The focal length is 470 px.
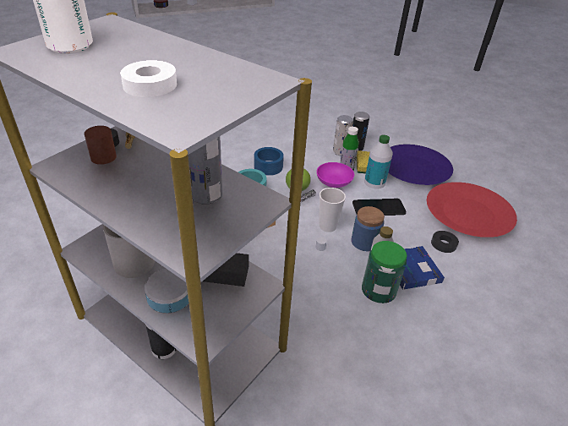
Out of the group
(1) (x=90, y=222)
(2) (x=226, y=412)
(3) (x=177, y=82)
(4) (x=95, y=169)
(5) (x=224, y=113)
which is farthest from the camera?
(1) (x=90, y=222)

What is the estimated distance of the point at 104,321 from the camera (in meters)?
1.048

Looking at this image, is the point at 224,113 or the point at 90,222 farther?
the point at 90,222

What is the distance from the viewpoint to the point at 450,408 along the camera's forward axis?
37.48 inches

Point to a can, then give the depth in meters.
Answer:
(362, 125), 1.587 meters

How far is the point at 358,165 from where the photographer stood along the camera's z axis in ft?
5.079

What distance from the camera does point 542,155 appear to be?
169.4 cm

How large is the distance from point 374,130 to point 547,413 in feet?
3.612

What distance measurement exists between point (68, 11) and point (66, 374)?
715 millimetres

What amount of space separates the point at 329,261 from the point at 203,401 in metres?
0.550

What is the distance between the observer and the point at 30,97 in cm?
186.4

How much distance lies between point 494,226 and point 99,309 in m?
1.101

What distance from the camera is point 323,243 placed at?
1.259 m

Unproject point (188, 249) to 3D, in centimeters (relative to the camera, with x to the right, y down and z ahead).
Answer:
(-11.6, 4.5, 56.0)

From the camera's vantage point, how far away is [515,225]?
1359 millimetres

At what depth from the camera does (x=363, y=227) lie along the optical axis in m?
1.227

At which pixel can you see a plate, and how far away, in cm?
(419,165), 160.6 cm

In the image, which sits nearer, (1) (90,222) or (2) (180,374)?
(2) (180,374)

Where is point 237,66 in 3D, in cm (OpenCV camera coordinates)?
(-6.6, -20.7, 65.4)
